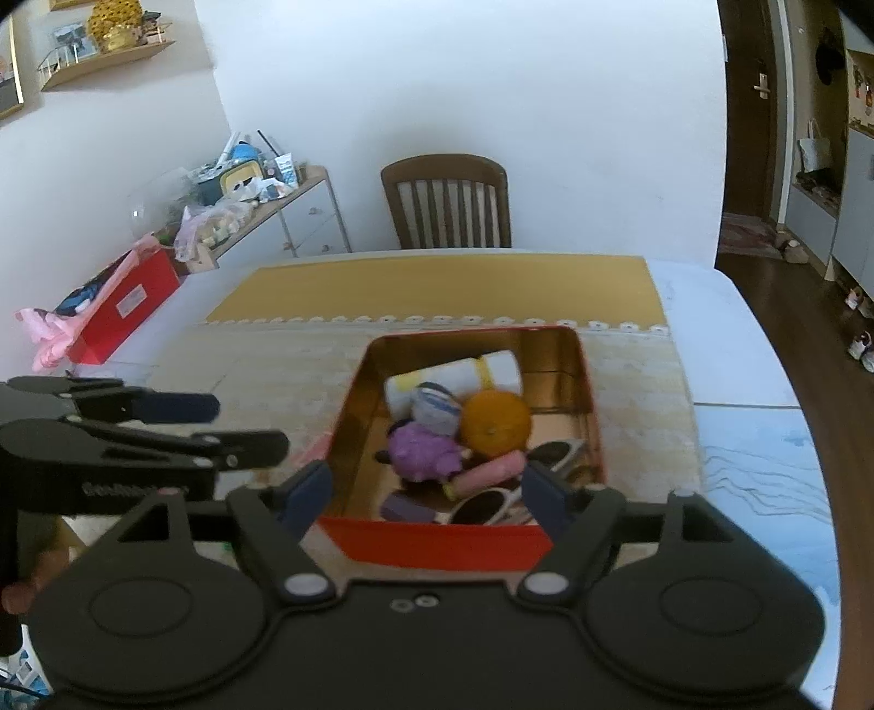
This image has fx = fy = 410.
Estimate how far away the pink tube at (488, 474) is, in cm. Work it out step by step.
Actual span ~ 5.6 cm
Edge pixels: (450, 490), (526, 460)
Apparent span = sqrt((526 - 450)**2 + (490 - 460)**2) = 82 px
Depth = focal length * actual span / apparent span = 410 * 5.6 / 82 = 28.0 cm
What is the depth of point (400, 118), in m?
1.051
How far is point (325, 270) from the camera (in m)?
0.646
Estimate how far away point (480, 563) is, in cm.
23.4
